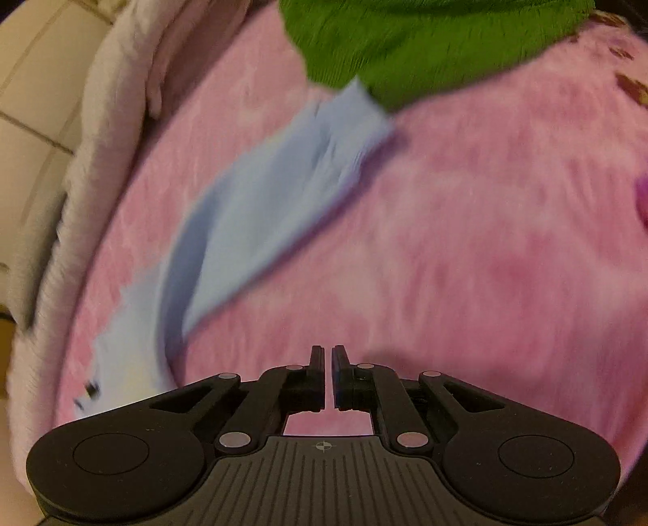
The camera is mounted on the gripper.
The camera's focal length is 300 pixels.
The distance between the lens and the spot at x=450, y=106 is 8 in.
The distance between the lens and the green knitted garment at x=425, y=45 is 8 in.
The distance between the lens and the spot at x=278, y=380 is 3 in.
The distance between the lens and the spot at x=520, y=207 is 6 in.
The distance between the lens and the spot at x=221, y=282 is 11 in.
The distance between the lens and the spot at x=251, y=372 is 9 in.
